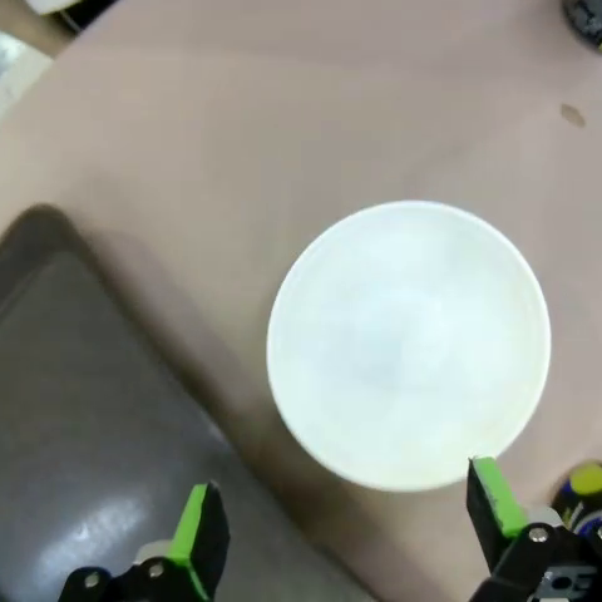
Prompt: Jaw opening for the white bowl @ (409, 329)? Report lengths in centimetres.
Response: 11.1

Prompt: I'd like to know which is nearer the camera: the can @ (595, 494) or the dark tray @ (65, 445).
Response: can

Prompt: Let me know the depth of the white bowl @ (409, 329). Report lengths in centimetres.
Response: 21.1

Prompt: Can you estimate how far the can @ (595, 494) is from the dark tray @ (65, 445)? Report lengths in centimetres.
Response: 28.8

